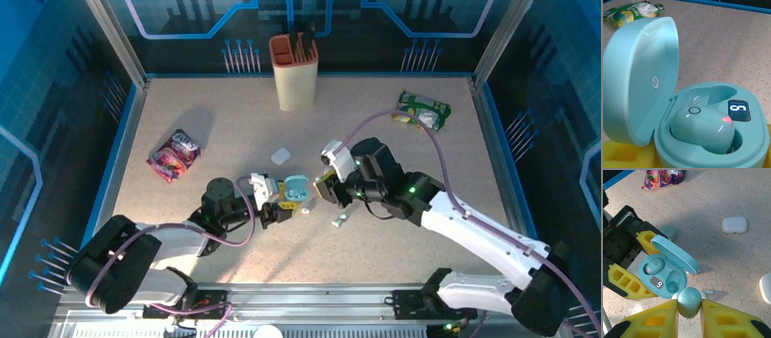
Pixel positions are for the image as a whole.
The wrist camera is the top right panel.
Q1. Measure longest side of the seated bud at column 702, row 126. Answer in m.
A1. About 0.021 m

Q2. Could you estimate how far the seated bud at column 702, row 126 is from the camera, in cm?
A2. About 6.0 cm

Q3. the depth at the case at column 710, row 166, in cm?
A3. About 5.3 cm

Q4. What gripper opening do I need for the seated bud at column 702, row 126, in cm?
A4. About 1.3 cm

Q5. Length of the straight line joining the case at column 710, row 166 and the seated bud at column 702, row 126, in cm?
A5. About 1.1 cm

